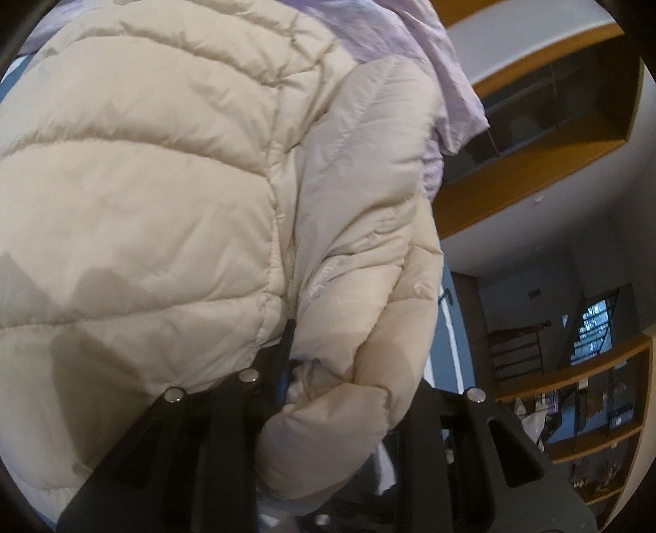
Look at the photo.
**Checking: how far is the jacket at (185, 205) from my camera right now (mm)? Just the number.**
86

**Which is closer to the camera if you compare pixel (359, 176) and pixel (473, 294)?**
pixel (359, 176)

**From this vantage point, how far off is pixel (468, 75) (mm)? Just the number.**
425

**quick q: pixel (385, 242) under 200 mm from the cam? (yes/no)**
Yes

**How far away from the viewer does pixel (124, 187) sit (mm)? Just the number.**
67

